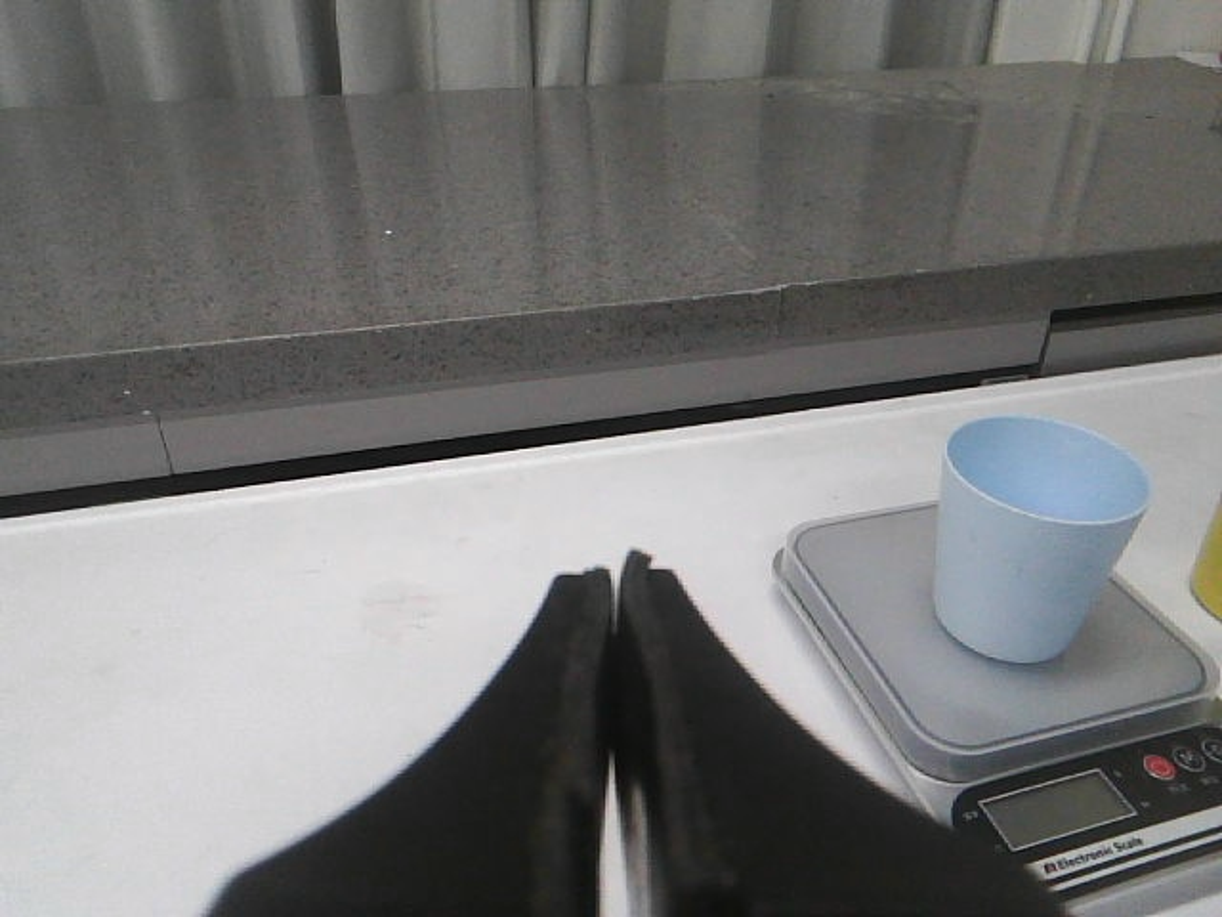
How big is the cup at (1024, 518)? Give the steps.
Real span ≈ 10.1 cm
Opposite edges: (962, 643), (1072, 424)
Apparent span = √((1072 − 962)² + (643 − 424)²) = 245 px
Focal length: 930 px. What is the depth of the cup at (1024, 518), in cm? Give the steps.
Depth = focal length × real span / apparent span = 930 × 10.1 / 245 = 38.3 cm
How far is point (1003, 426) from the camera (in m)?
0.40
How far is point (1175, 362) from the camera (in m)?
0.70
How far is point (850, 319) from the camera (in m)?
0.61
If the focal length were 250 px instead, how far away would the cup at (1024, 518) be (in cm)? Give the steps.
Depth = focal length × real span / apparent span = 250 × 10.1 / 245 = 10.3 cm
